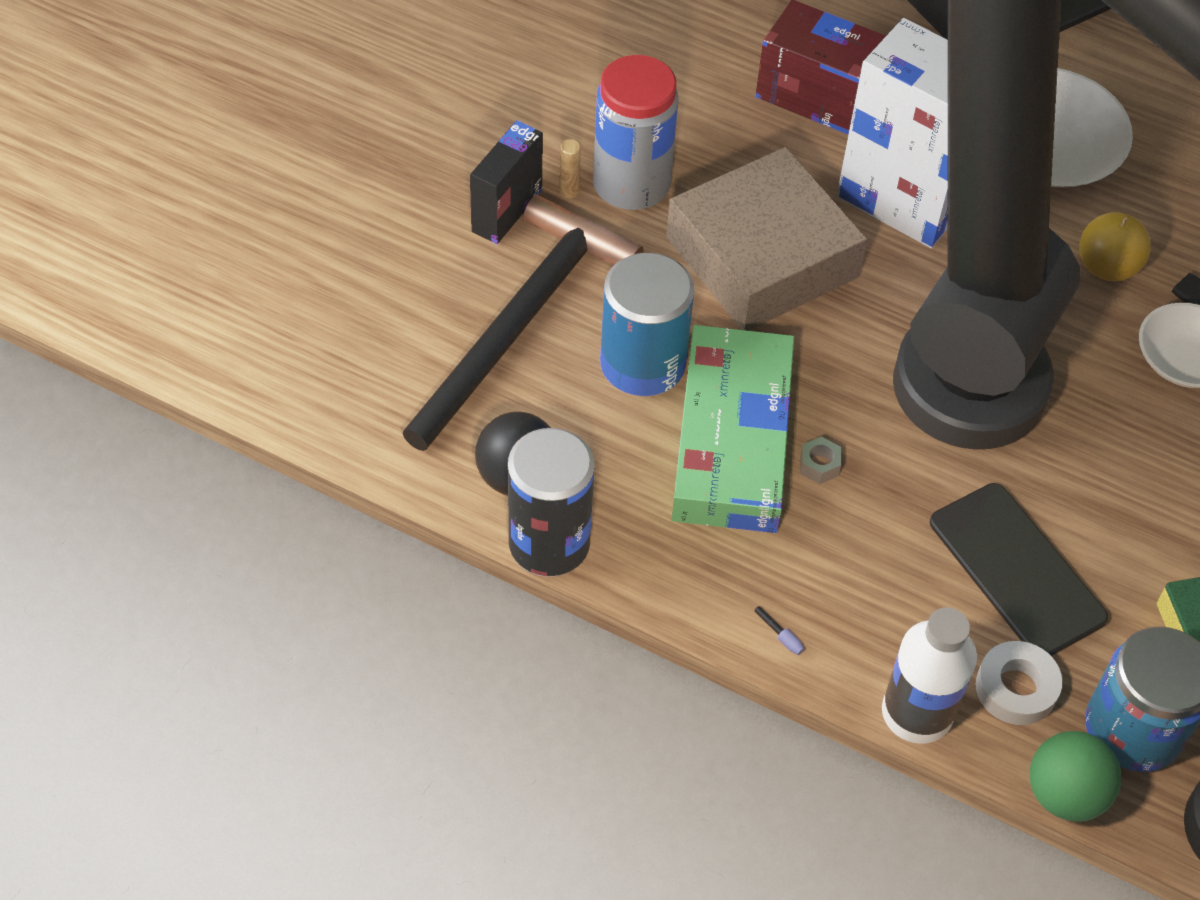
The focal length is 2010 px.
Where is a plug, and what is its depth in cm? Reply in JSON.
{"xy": [782, 633], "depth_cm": 157.9}
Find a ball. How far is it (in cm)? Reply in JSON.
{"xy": [1075, 776], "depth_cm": 146.1}
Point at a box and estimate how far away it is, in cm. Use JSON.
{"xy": [901, 135], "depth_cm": 174.1}
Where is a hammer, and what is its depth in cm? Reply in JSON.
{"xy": [518, 310], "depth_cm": 173.2}
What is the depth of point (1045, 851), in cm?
217.4
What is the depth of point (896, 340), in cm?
176.0
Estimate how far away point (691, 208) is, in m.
1.77
